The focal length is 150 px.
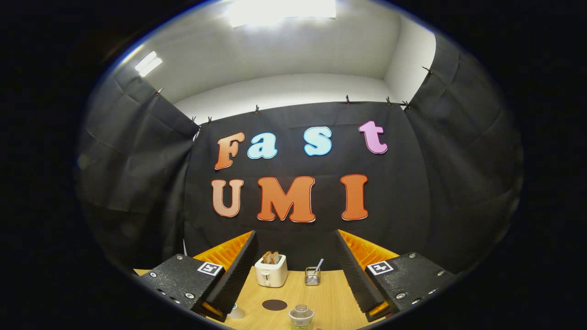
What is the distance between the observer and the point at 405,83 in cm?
125.8

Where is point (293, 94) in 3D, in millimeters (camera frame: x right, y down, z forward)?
(-54, -1156, 1755)

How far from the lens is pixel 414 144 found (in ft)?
2.654

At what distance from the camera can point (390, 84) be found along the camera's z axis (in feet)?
5.356

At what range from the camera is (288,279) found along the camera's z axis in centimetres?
55.5

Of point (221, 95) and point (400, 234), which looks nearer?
point (400, 234)

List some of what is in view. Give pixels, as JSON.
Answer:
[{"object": "bottle", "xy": [301, 317]}]

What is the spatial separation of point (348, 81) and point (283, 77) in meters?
1.020

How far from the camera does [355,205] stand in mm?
755

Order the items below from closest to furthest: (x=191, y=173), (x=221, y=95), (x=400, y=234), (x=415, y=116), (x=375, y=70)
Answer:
1. (x=400, y=234)
2. (x=415, y=116)
3. (x=191, y=173)
4. (x=375, y=70)
5. (x=221, y=95)

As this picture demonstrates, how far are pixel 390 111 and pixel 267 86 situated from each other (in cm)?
178.1

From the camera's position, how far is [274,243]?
761 mm

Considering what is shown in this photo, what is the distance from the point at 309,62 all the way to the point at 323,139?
1.811m

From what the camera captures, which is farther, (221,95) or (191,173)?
(221,95)

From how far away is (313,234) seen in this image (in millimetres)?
742

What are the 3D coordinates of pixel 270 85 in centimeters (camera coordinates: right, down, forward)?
(-41.1, -149.6, 191.1)

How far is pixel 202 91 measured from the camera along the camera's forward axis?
2.103 m

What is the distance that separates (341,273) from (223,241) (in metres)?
0.775
